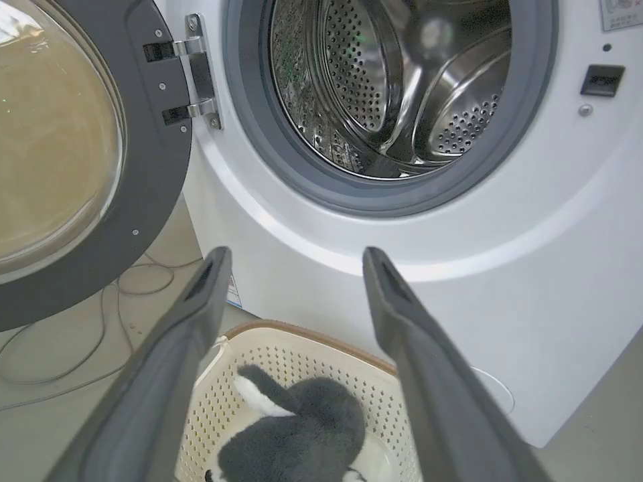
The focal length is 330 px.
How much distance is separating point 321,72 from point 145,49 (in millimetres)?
431

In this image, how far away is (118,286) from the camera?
797 mm

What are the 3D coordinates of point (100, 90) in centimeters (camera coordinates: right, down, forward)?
(-25.0, -17.1, 34.6)

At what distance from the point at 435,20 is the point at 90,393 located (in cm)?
91.3

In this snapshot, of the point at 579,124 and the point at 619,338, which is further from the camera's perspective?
the point at 619,338

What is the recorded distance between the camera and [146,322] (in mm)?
699

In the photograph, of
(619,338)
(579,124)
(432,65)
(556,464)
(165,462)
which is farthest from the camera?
(432,65)

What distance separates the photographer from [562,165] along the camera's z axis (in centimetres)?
28.9

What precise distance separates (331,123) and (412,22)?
0.23 metres

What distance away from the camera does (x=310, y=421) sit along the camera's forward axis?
1.349 ft

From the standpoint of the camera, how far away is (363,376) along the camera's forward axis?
45.9cm

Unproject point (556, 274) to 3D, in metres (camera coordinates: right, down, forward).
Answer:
(0.218, 0.031, 0.323)

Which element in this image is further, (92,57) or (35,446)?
(35,446)

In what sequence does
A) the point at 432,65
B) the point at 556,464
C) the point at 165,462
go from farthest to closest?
the point at 432,65, the point at 556,464, the point at 165,462

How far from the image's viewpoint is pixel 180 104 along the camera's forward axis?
15.86 inches

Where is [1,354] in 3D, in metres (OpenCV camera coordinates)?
(-0.684, 0.245, 0.629)

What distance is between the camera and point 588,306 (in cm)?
32.5

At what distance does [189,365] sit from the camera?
73 millimetres

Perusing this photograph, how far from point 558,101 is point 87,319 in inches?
35.30

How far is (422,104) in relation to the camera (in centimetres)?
66.3

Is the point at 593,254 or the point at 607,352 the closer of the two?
the point at 593,254

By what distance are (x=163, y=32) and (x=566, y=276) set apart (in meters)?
0.49

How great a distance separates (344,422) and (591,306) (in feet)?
1.00
